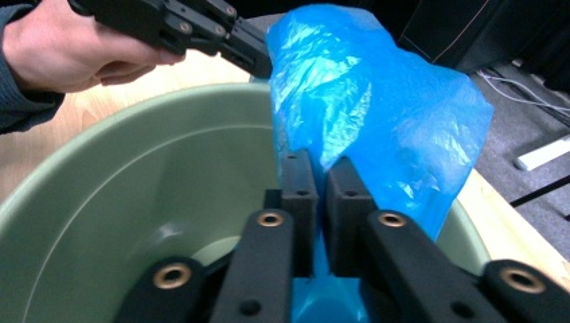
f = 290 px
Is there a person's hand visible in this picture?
Yes, a hand can be seen at the upper left.
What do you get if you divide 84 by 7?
Dividing 84 by 7 gives 12.
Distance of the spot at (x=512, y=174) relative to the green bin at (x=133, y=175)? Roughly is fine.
156cm.
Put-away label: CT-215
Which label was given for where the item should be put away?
CT-215
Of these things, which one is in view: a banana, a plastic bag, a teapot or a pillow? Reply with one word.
Bag
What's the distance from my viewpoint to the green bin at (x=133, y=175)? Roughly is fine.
18cm.
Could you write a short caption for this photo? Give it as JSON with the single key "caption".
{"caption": "A crinkled blue plastic bag held by black grippers over a green container"}
